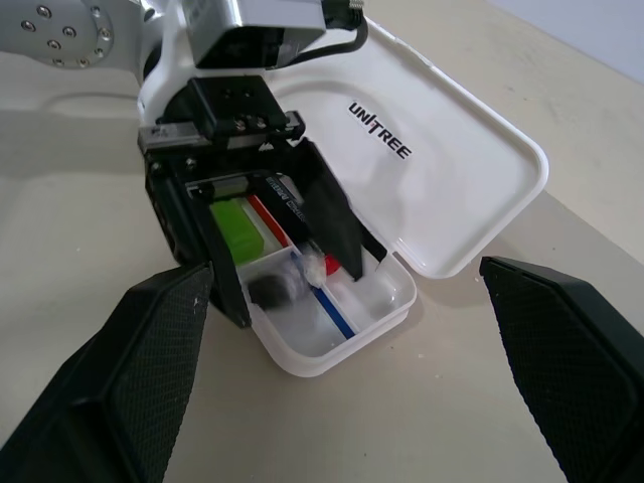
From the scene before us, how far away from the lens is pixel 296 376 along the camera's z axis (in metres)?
0.194

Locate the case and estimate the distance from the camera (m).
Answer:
(473, 172), 0.227 m

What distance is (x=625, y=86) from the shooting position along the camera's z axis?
0.514m

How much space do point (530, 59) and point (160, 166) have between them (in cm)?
53.9

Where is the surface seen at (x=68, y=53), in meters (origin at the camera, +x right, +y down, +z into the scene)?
(-0.128, -0.098, 0.204)

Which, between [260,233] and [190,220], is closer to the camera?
[190,220]

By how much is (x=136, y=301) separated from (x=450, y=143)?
0.208m

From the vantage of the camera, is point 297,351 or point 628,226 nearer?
point 297,351

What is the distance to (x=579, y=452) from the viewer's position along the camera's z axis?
66 mm

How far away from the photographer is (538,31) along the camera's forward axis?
23.20 inches

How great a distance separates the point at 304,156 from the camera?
0.197 metres

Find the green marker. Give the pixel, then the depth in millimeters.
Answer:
(245, 225), 218 millimeters

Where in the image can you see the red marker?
(269, 217)

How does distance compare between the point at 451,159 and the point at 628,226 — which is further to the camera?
the point at 628,226

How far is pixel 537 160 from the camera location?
20.5cm

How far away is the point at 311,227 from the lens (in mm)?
203

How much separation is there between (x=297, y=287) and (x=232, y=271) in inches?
2.93

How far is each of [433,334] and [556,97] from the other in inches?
15.23

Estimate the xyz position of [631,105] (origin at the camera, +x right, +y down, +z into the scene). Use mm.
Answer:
(386, -167, 480)

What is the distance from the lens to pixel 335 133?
0.273m
